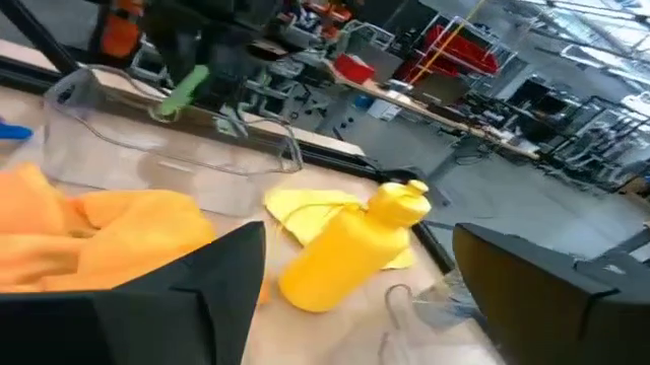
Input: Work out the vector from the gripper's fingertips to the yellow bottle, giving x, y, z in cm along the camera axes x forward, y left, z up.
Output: (21.2, -2.4, -3.6)
